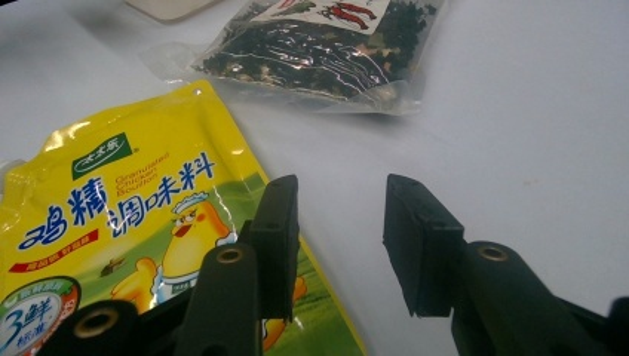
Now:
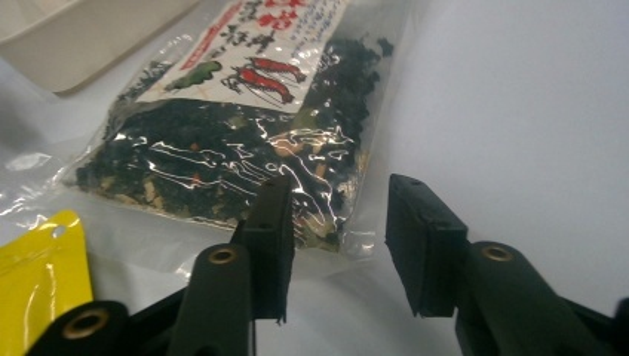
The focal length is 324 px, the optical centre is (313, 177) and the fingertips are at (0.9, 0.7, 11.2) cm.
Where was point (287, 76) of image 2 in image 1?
[363, 15]
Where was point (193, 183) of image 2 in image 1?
[300, 64]
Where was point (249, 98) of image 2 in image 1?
[338, 23]
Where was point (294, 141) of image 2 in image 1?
[369, 48]
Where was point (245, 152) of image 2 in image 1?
[335, 51]
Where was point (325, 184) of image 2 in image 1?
[389, 74]
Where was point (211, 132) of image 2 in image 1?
[312, 39]
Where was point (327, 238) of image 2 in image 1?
[390, 100]
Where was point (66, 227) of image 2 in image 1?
[204, 89]
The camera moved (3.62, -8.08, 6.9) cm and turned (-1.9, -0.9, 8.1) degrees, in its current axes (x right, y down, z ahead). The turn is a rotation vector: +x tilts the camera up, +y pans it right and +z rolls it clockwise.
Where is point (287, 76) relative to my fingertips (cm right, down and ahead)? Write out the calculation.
In image 1: (363, 15)
Lens distortion: small
Corrected for the turn = (363, 15) rotated by (1.9, 0.9, -8.1) degrees = (345, -5)
Parallax in y = -5 - 76 = -81 px
Pixels from centre = -5 - 177 = -182 px
Depth = (focal length · move down - pixels from centre · move ahead) / parallax = (324 · (-8.08) - (-182) · 6.9) / (-81) = (-2617.92 - (-1255.8)) / (-81) = -1362.12 / (-81) = 16.8 cm
Right of the camera = (x - centre x) · depth / focal length = (287 - 313) · 16.8 / 324 = -1.3 cm
Down from the camera = (y - centre y) · depth / focal length = (76 - 177) · 16.8 / 324 = -5.2 cm
Offset = (right, down, depth) - fingertips = (-1.3, -5.2, 16.8) - (0.9, 0.7, 11.2) = (-2.2, -5.9, 5.6) cm
Between the fingers? no
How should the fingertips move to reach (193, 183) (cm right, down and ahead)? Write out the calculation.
In image 1: (300, 64)
Lens distortion: small
Corrected for the turn = (300, 64) rotated by (1.9, 0.9, -8.1) degrees = (288, 55)
Parallax in y = 55 - 183 = -128 px
Pixels from centre = 55 - 177 = -122 px
Depth = (focal length · move down - pixels from centre · move ahead) / parallax = (324 · (-8.08) - (-122) · 6.9) / (-128) = (-2617.92 - (-841.8)) / (-128) = -1776.12 / (-128) = 13.9 cm
Right of the camera = (x - centre x) · depth / focal length = (193 - 313) · 13.9 / 324 = -5.1 cm
Down from the camera = (y - centre y) · depth / focal length = (183 - 177) · 13.9 / 324 = 0.3 cm
Offset = (right, down, depth) - fingertips = (-5.1, 0.3, 13.9) - (0.9, 0.7, 11.2) = (-6.0, -0.4, 2.7) cm
Between the fingers? no
